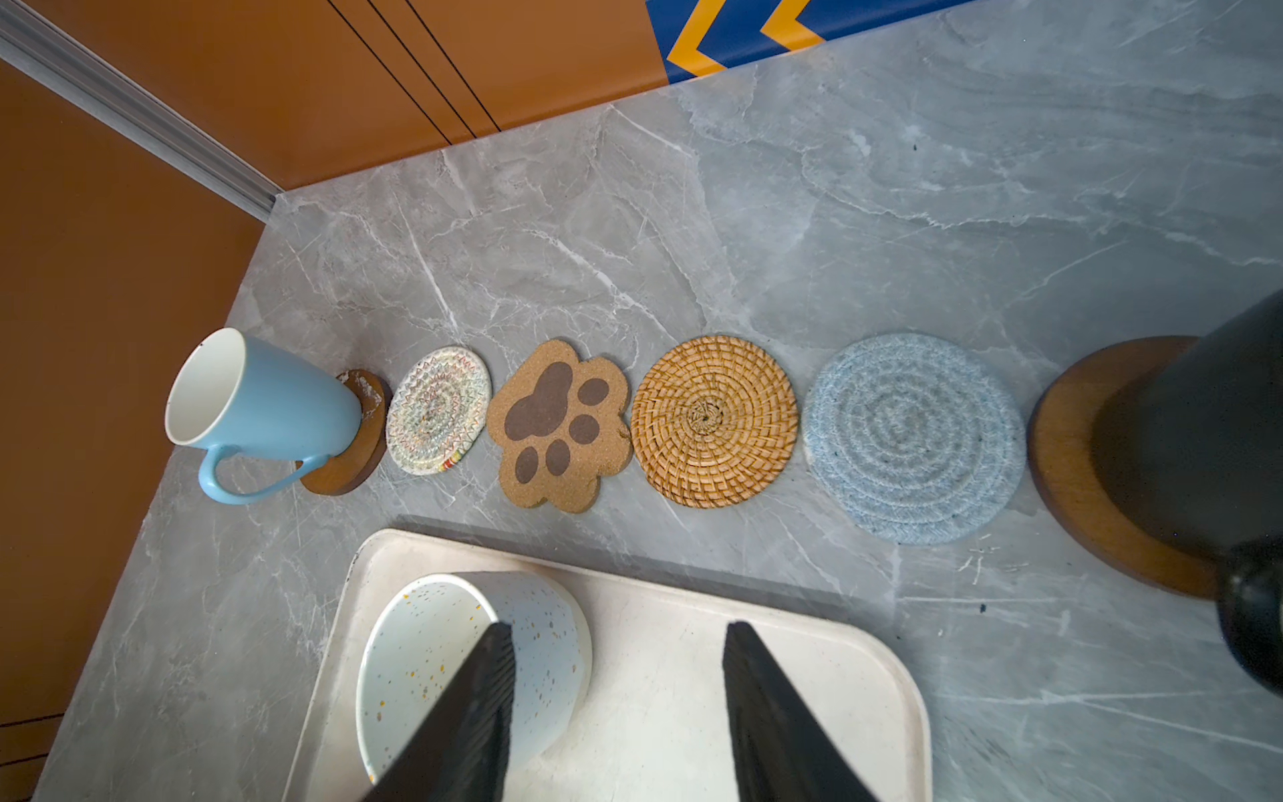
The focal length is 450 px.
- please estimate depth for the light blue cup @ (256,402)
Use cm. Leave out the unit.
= 31.7
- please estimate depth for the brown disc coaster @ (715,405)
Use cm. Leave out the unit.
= 29.0
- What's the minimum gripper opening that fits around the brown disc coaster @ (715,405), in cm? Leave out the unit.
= 10.6
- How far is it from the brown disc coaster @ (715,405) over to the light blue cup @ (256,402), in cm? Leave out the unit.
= 31.9
